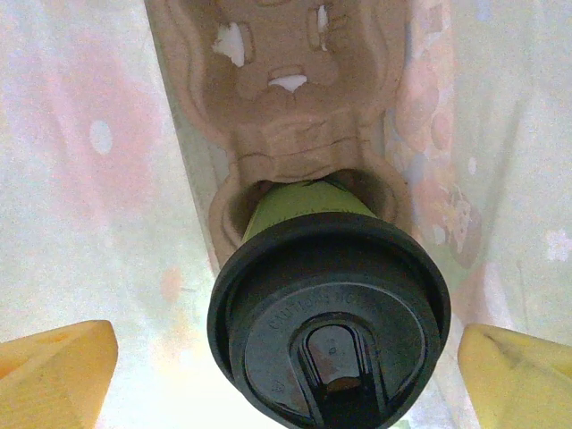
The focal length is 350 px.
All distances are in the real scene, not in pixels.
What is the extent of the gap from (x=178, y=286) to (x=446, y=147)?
0.21 m

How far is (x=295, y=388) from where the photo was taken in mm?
123

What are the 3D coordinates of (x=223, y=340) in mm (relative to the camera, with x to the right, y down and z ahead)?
(-22, 46, 127)

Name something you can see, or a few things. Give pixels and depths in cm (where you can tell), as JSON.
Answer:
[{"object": "takeout coffee", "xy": [308, 204]}, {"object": "brown carrier", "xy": [286, 89], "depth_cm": 19.5}]

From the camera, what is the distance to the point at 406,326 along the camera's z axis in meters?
0.11

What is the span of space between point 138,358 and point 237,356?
0.21m

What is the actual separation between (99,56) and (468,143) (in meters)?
0.22

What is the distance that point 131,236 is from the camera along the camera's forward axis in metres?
0.25

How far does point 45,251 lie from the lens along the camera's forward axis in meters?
0.25

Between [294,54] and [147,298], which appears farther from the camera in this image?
[147,298]

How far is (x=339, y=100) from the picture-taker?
182mm

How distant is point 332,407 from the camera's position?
0.12m

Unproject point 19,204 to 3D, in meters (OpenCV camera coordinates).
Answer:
(-0.182, -0.007, 0.239)

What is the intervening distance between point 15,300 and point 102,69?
7.79 inches

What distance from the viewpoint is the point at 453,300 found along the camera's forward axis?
0.840 feet

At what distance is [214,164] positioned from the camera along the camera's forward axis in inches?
8.75

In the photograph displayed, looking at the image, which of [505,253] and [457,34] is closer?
[457,34]
